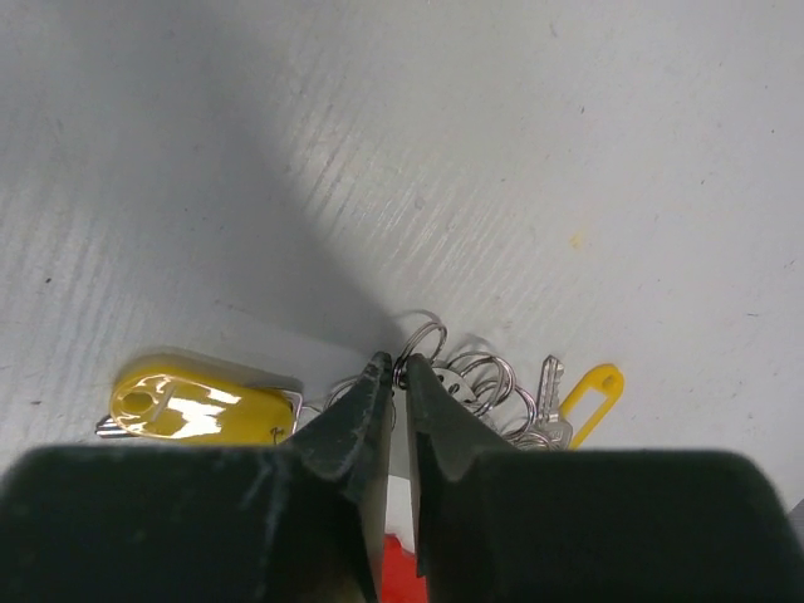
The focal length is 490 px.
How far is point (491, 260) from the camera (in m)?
0.150
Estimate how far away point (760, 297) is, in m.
0.223
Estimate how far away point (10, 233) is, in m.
0.098
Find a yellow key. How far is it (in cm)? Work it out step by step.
Location: (166, 402)
Opposite edges: (111, 394), (292, 423)
Size in pixels = sqrt((292 - 111)^2 + (423 - 394)^2) = 183 px
Physical size ≈ 4.8 cm
Depth = focal length * physical size / size in pixels = 490 * 4.8 / 183 = 12.9 cm
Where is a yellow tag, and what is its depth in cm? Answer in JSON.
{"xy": [604, 377], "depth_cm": 20.4}
